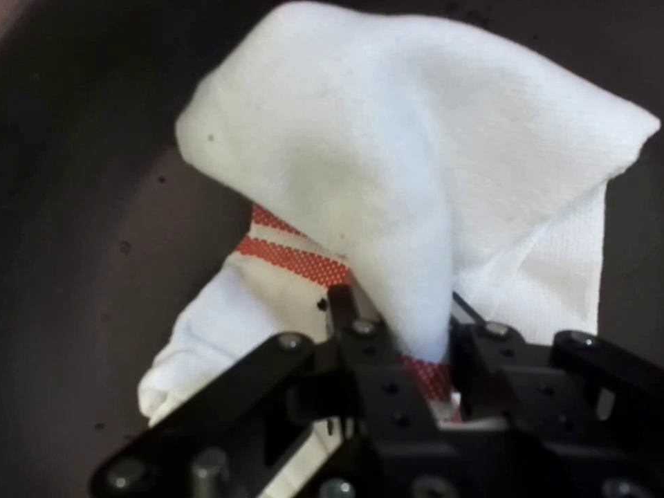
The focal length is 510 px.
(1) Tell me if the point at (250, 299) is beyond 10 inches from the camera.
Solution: nope
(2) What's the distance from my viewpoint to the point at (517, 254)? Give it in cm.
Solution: approx. 16 centimeters
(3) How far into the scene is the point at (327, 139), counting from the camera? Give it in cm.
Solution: approx. 13 centimeters
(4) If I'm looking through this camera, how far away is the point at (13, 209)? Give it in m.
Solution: approx. 0.14 meters
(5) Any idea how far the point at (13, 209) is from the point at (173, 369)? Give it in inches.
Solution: approx. 3 inches
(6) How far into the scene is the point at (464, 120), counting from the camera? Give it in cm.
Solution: approx. 14 centimeters
